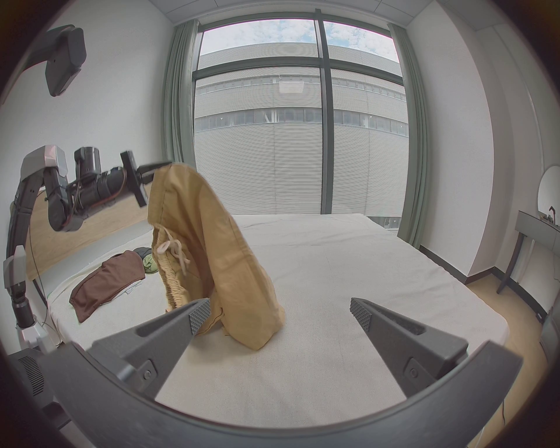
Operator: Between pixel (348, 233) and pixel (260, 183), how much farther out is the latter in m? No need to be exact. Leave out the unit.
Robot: 0.5
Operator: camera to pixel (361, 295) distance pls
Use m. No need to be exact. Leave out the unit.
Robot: 0.4
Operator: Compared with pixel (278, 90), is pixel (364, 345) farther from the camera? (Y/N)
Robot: N
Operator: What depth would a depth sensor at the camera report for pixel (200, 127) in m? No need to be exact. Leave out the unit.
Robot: 1.3
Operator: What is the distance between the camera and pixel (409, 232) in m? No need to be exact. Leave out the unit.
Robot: 1.3
